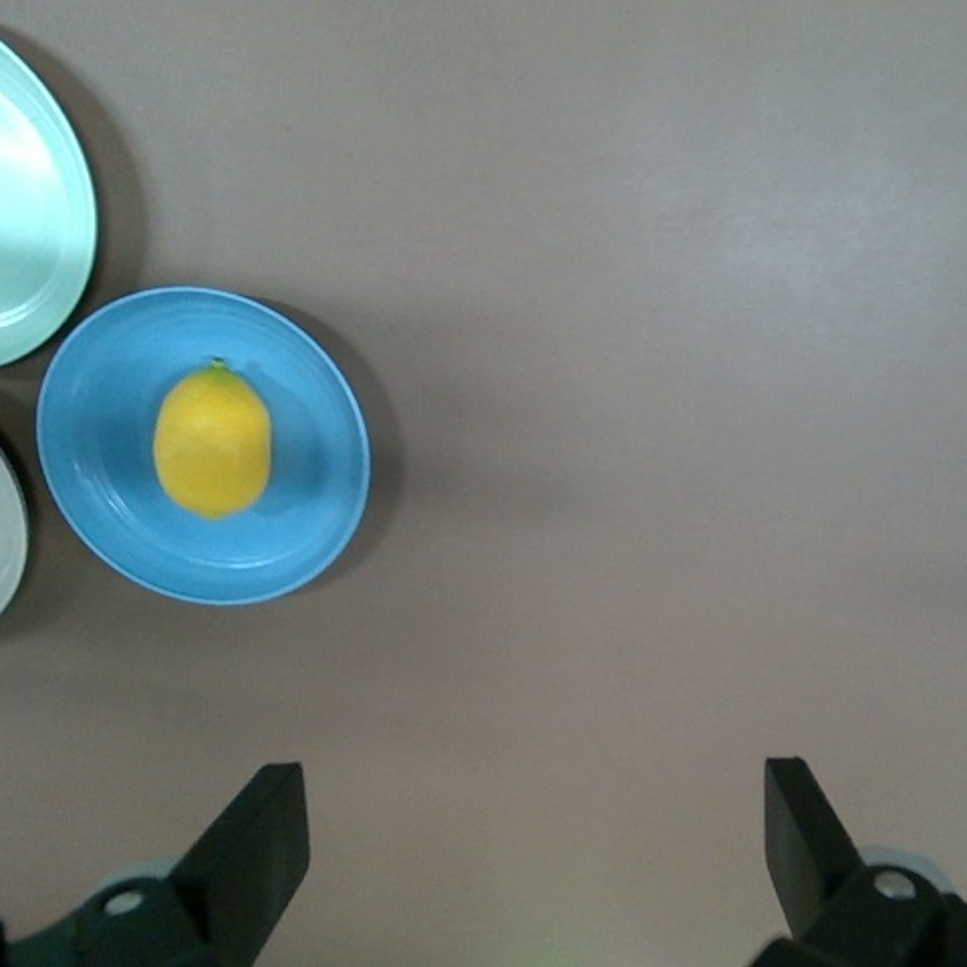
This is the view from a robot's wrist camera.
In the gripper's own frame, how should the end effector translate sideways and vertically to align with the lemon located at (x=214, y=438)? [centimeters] left: 19.4; up: 5.5
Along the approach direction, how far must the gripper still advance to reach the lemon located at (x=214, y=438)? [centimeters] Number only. 27.7
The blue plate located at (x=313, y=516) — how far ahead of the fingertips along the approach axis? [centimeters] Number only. 33.4
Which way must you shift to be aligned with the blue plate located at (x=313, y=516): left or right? left
